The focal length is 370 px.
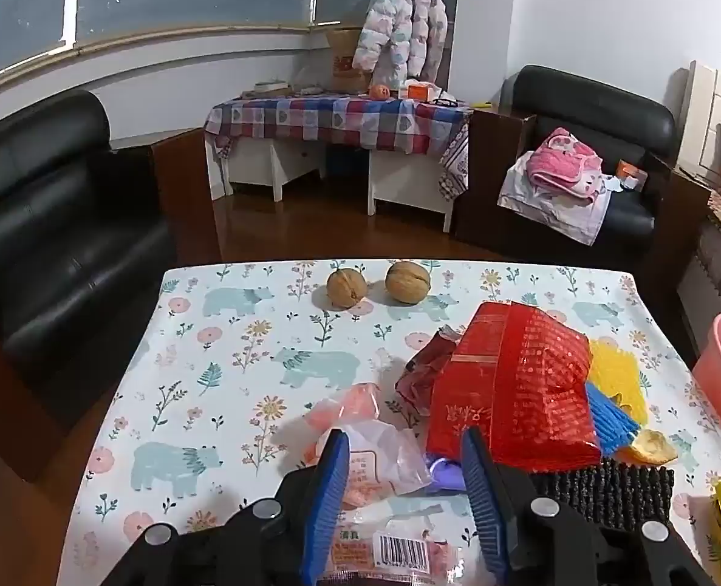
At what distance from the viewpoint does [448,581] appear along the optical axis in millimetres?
134

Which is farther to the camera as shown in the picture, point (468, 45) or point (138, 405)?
point (468, 45)

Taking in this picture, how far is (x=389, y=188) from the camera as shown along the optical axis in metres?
1.58

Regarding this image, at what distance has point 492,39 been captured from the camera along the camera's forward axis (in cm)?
147.4

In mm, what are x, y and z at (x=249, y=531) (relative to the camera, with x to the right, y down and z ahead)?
(-25, 49, 65)

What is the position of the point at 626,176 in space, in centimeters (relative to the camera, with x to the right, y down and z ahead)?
(104.7, -52.2, 119.1)

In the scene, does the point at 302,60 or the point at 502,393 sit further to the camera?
the point at 302,60

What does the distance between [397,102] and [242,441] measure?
139.7 centimetres

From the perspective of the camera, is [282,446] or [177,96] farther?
[177,96]

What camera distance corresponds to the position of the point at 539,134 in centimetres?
140.7

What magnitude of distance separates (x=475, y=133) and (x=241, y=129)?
1118mm

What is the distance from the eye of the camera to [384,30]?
1.32 meters

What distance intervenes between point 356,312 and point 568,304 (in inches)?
8.28

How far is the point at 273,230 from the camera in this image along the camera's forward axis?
5.305 feet

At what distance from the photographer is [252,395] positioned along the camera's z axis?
24.7cm

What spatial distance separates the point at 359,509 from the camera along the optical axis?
0.18 meters

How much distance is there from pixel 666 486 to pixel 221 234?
5.644 ft

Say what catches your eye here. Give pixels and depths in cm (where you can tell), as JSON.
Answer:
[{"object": "table", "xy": [240, 358], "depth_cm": 27.6}, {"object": "clear wrapper", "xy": [392, 577]}]
